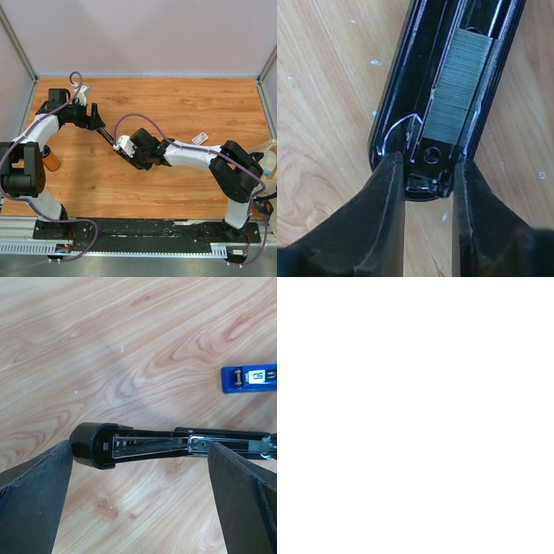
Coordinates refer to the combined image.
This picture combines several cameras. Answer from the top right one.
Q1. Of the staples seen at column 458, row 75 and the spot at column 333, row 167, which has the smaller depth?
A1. That would be the staples seen at column 458, row 75.

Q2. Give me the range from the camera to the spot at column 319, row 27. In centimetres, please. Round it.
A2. I'd estimate 14 centimetres.

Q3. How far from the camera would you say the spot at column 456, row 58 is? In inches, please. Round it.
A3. Close to 5 inches.

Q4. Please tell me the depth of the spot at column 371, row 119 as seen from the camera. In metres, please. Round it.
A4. 0.16 metres.

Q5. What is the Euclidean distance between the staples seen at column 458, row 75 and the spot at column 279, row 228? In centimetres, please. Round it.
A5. Around 9 centimetres.

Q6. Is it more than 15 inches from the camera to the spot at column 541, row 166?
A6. No

